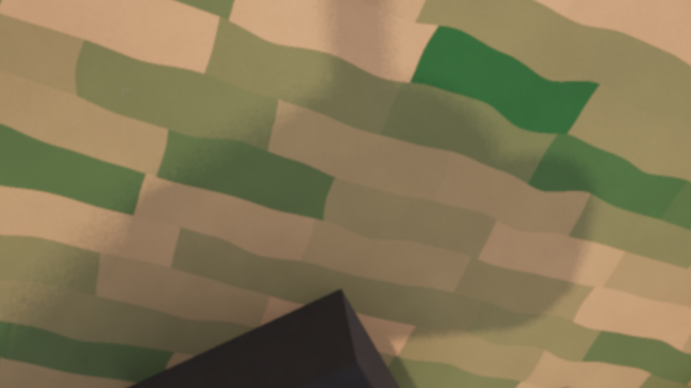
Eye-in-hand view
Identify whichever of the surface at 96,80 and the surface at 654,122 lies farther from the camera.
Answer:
the surface at 654,122
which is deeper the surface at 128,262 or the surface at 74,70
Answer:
the surface at 128,262
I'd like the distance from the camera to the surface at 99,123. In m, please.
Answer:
0.142m
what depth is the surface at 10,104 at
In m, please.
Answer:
0.137m
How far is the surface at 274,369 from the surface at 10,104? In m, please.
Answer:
0.098m
